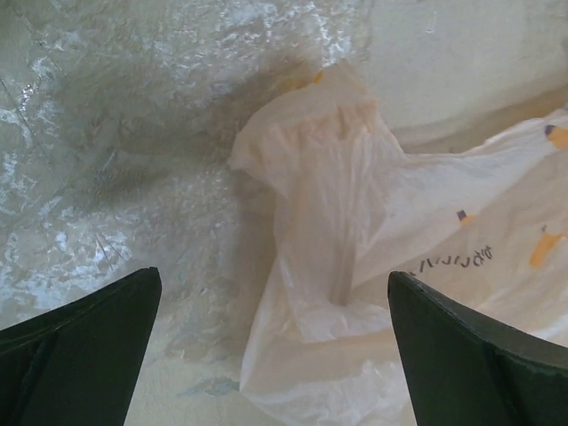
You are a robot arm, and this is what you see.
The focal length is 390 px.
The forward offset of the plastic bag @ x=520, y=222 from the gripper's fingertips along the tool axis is 78 mm.
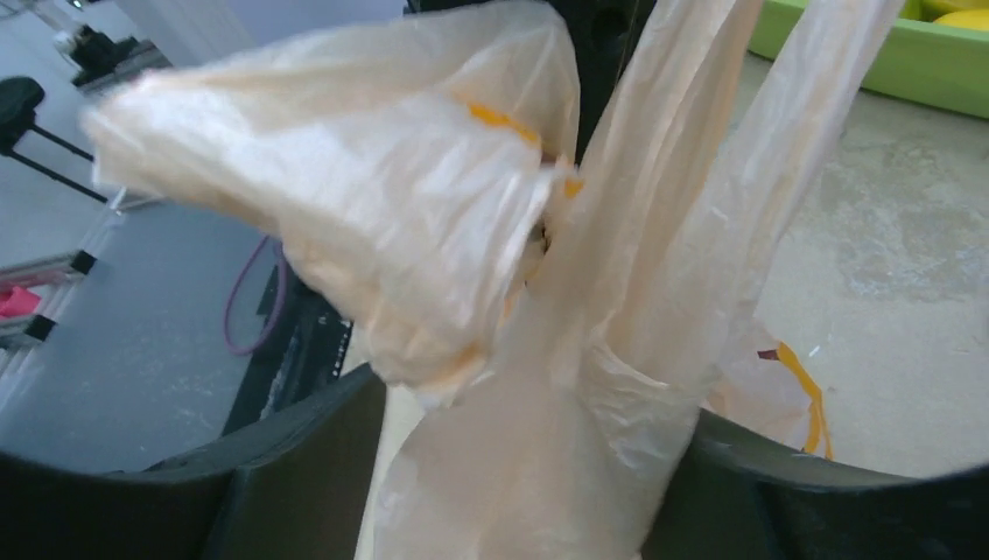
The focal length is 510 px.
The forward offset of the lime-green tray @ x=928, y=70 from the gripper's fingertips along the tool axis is 269 mm.
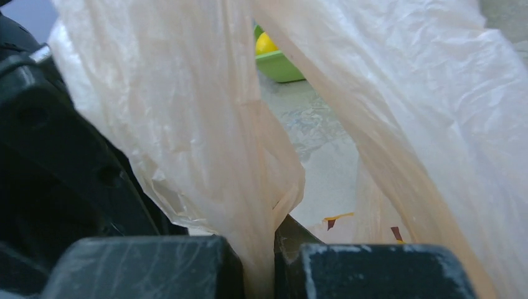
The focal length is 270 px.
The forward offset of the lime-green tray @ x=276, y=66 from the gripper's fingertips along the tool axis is 349 mm.
